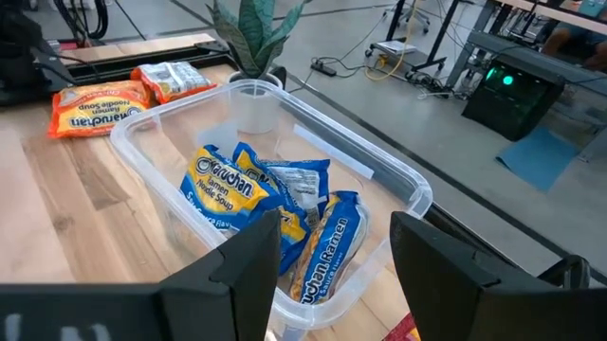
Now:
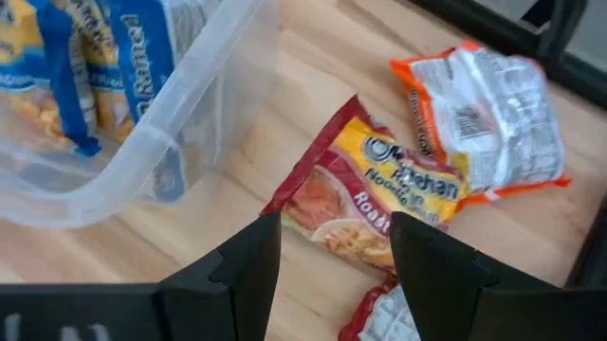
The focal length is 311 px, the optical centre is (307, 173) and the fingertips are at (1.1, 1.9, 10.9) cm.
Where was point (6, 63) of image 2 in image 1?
[219, 213]
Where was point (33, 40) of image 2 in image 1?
[250, 207]
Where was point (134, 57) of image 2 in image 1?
[331, 238]
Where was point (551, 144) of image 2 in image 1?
out of view
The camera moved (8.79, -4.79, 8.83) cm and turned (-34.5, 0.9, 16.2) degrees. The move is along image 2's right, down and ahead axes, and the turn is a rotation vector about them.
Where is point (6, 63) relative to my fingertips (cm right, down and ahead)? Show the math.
In image 1: (219, 213)
Lens distortion: small
Corrected for the turn = (219, 213) rotated by (34.5, -0.9, -16.2) degrees = (193, 44)
Parallax in x = 193 - 6 = 187 px
Pixels from centre = 193 - 307 = -114 px
Depth = (focal length * move right - pixels from centre * move ahead) / parallax = (311 * 8.79 - (-114) * 8.83) / 187 = (2733.69 - (-1006.62)) / 187 = 3740.31 / 187 = 20.0 cm
Right of the camera: about -19.6 cm
Down from the camera: about -7.1 cm
From the fingertips = (right, down, depth) - fingertips = (-19.6, -7.1, 20.0) - (1.1, 1.9, 10.9) = (-20.7, -9.0, 9.1) cm
Between the fingers? no
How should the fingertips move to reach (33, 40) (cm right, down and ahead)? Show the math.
In image 1: (250, 207)
Lens distortion: small
Corrected for the turn = (250, 207) rotated by (34.5, -0.9, -16.2) degrees = (222, 27)
Parallax in x = 222 - 33 = 189 px
Pixels from centre = 222 - 307 = -85 px
Depth = (focal length * move right - pixels from centre * move ahead) / parallax = (311 * 8.79 - (-85) * 8.83) / 189 = (2733.69 - (-750.55)) / 189 = 3484.24 / 189 = 18.4 cm
Right of the camera: about -16.4 cm
Down from the camera: about -8.0 cm
From the fingertips = (right, down, depth) - fingertips = (-16.4, -8.0, 18.4) - (1.1, 1.9, 10.9) = (-17.5, -9.9, 7.5) cm
Between the fingers? no
